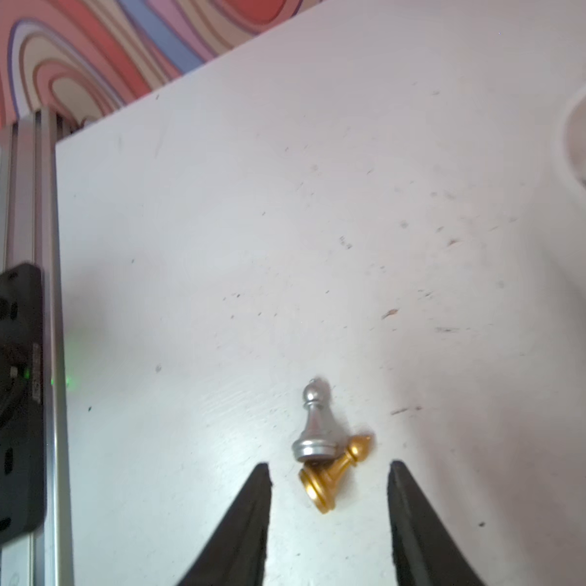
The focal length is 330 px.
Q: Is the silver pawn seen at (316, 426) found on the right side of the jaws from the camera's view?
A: No.
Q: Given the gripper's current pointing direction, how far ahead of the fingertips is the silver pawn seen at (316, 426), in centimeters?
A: Still 7.8 cm.
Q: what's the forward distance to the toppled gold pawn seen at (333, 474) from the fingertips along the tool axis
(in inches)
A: About 2.2 in.
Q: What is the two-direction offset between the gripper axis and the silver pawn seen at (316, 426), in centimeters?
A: It's 1.0 cm left and 6.5 cm down in the gripper's frame.
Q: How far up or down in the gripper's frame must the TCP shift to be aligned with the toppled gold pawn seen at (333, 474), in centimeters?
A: The gripper should go 7.6 cm down.
